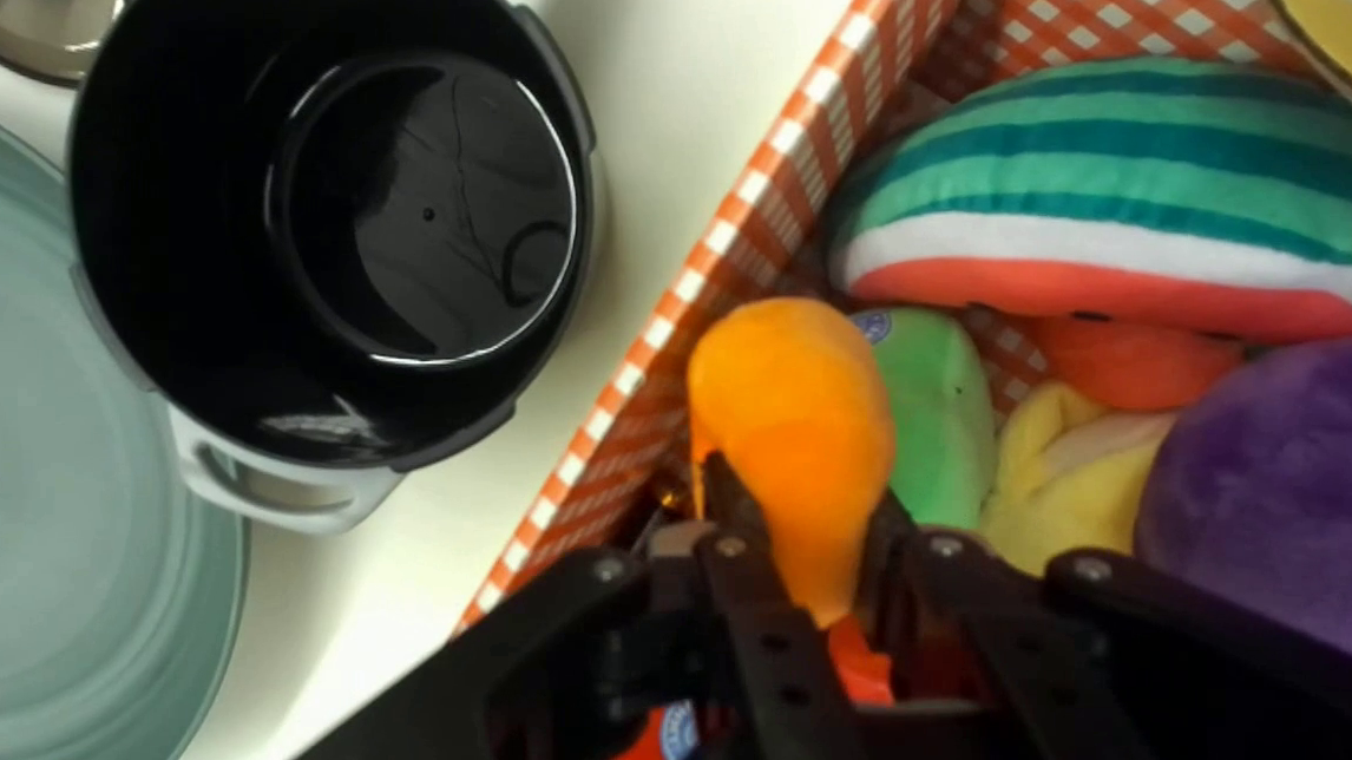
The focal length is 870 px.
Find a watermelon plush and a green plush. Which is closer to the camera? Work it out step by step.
Watermelon plush: at (1116, 183), depth: about 16.2 cm
Green plush: at (934, 415), depth: about 20.5 cm
Comparison: 16.2 < 20.5
Answer: watermelon plush
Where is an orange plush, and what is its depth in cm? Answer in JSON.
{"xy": [794, 385], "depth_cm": 14.9}
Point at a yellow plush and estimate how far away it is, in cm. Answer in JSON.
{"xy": [1060, 504], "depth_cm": 21.6}
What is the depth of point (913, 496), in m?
0.20
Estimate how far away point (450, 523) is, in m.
0.28
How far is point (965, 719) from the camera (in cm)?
9.4
